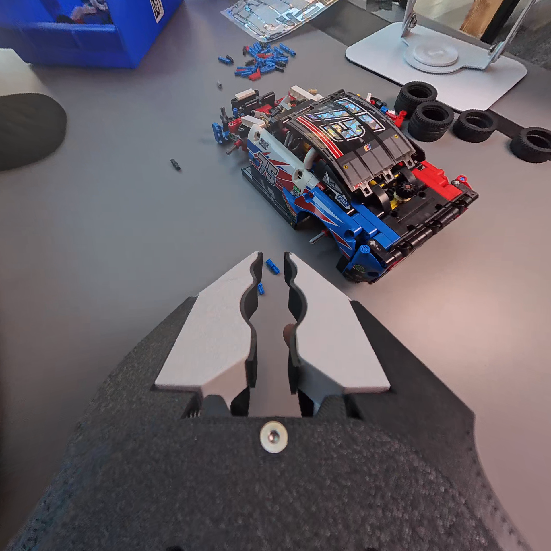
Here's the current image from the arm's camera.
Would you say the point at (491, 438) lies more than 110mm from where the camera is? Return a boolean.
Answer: True
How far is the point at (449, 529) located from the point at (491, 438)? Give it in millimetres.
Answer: I'd say 178mm.
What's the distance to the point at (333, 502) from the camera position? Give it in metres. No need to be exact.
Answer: Somewhere near 0.04m.
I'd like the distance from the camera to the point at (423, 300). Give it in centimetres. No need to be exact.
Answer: Depth: 20cm.
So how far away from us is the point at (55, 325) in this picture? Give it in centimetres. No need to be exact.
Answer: 19cm.
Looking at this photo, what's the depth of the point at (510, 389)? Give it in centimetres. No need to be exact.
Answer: It's roughly 17cm from the lens.
